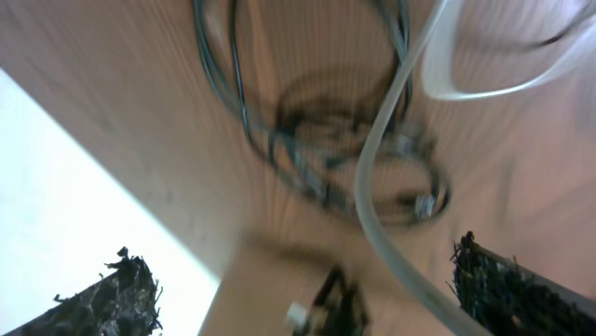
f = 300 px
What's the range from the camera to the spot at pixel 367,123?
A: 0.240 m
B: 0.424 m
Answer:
A
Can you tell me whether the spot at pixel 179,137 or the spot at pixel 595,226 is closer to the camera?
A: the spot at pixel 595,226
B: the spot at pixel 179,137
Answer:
A
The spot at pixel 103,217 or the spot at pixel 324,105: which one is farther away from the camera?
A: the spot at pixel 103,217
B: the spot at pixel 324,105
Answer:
A
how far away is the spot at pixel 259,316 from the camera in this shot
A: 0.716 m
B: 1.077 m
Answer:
B
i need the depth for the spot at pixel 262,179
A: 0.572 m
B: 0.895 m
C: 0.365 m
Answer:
C
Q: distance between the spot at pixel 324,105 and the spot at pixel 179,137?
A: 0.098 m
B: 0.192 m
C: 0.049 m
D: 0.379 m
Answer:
B
